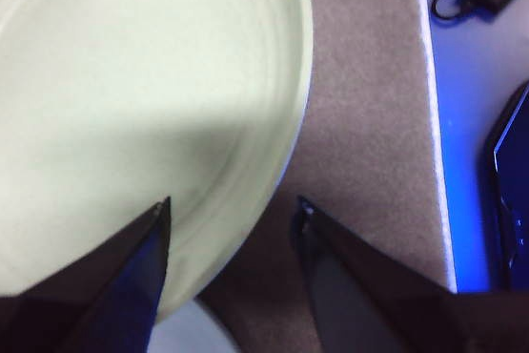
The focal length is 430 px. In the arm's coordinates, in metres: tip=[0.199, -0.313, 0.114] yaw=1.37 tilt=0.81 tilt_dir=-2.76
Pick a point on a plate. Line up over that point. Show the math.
Plate: pixel (111, 86)
Spot straight below the gripper: (251, 215)
Offset right in the image ≈ -0.083 m
Offset up in the image ≈ 0.067 m
Image right, in the arm's axes = (cos(yaw), sin(yaw)) = (cos(1.37), sin(1.37)) = (0.199, 0.980)
Image up, in the arm's axes = (-sin(yaw), cos(yaw)) = (-0.980, 0.199)
Move = offset right × image right + offset up × image up = -0.083 × (0.199, 0.980) + 0.067 × (-0.980, 0.199) = (-0.082, -0.068) m
Goal = tip + move = (0.199, -0.313) + (-0.082, -0.068) = (0.117, -0.381) m
Length of the move = √((-0.082)² + (-0.068)²) = 0.107 m
Lined up already (within 0.02 m)? 0.107 ≥ 0.02, so no
